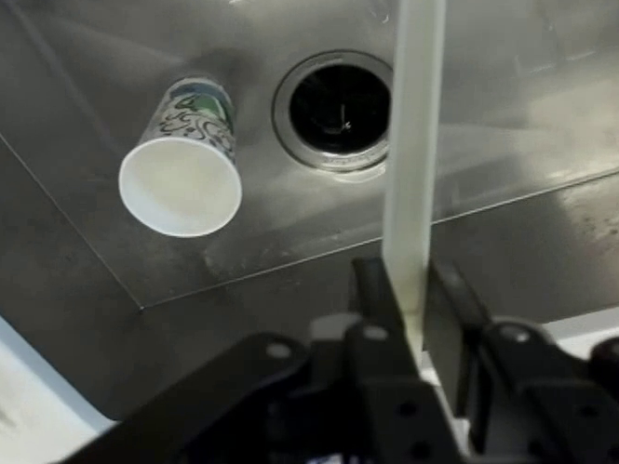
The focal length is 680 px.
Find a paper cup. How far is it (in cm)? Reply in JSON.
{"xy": [181, 178], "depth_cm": 49.9}
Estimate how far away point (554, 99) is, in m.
0.56
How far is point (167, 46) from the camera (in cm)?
54.9
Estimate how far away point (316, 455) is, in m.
0.12
